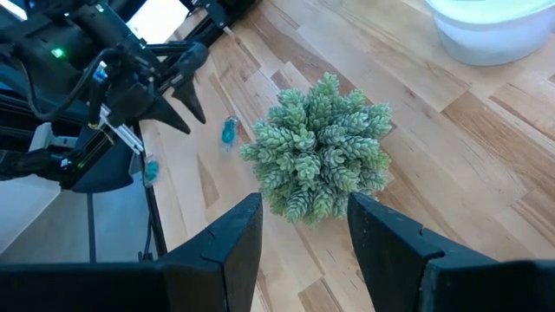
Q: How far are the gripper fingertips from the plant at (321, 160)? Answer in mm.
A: It measures 145 millimeters.
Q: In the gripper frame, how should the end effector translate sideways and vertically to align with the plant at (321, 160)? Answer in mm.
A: You'd move 24 millimeters to the right and 36 millimeters down.
